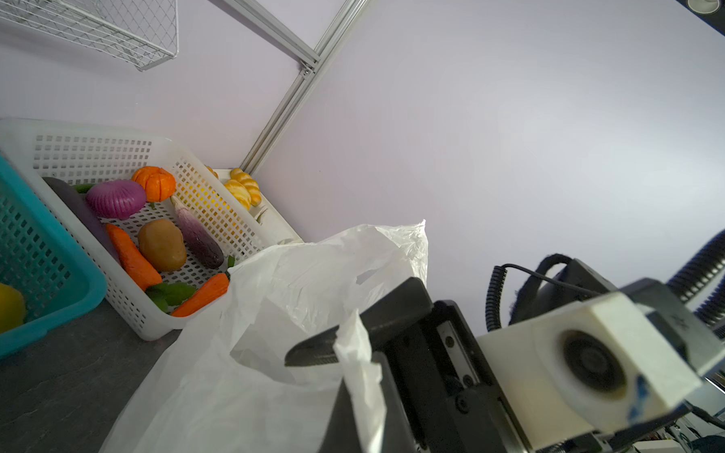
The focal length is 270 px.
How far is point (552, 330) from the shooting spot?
4.47 inches

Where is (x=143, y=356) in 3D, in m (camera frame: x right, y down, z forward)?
(-0.296, 0.163, 0.371)

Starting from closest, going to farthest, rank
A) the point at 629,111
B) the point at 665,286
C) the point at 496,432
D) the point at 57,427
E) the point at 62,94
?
the point at 665,286 → the point at 496,432 → the point at 57,427 → the point at 62,94 → the point at 629,111

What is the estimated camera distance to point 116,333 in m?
0.367

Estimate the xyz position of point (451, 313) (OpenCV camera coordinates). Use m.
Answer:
(0.053, 0.048, 0.164)

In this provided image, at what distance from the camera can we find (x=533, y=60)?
0.595m

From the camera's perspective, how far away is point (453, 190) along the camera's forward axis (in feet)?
2.230

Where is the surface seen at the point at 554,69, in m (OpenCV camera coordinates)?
(0.417, -0.321, 0.586)

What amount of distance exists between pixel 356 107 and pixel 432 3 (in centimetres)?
28.9

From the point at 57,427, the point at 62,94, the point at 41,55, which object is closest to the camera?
the point at 57,427

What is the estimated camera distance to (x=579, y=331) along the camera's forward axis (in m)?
0.104

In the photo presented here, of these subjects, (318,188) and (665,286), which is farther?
(318,188)

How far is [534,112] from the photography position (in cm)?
60.7

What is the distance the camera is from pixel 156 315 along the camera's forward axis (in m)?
0.313

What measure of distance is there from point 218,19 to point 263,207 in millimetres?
411

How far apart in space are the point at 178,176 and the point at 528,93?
0.777 meters

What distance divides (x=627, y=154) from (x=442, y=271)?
1.474 ft

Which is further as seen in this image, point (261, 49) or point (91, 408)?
point (261, 49)

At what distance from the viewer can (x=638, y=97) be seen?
547 mm

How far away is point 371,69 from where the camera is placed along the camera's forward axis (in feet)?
2.317

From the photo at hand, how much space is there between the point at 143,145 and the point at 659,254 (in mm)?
1048

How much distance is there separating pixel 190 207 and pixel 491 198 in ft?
2.207

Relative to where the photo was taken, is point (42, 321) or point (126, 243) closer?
point (42, 321)
